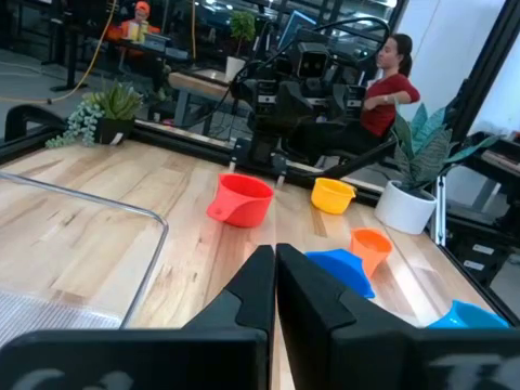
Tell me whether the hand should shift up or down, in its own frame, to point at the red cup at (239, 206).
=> down
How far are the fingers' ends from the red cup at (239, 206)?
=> 39.2 centimetres
